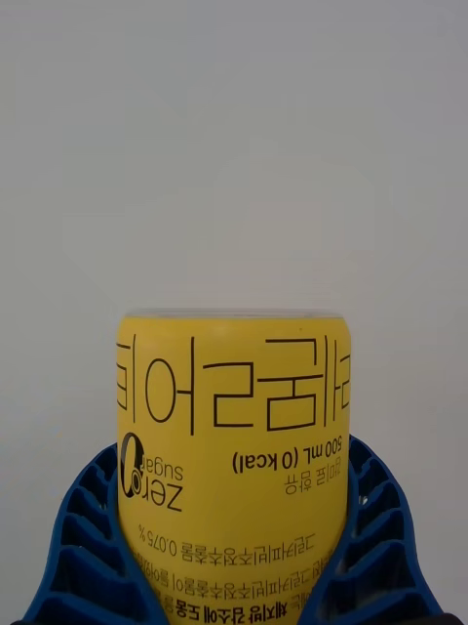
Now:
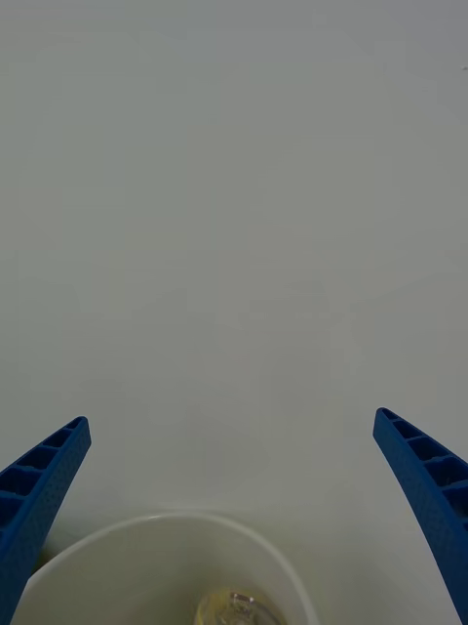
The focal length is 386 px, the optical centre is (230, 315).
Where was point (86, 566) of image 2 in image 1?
out of view
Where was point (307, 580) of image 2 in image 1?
out of view
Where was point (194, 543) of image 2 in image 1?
out of view
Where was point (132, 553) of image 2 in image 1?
out of view
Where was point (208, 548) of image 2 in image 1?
out of view
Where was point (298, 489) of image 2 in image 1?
out of view
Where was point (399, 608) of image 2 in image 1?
out of view
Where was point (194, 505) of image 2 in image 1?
out of view
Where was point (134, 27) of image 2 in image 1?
out of view
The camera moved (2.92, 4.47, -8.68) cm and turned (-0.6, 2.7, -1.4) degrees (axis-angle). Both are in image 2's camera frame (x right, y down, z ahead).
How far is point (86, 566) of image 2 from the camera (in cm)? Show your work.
Match in image 1: out of view, so can't triangulate
Depth by eye ~ 28.8 cm
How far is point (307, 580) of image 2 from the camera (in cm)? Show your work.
Match in image 1: out of view, so can't triangulate
Depth by eye ~ 30.5 cm
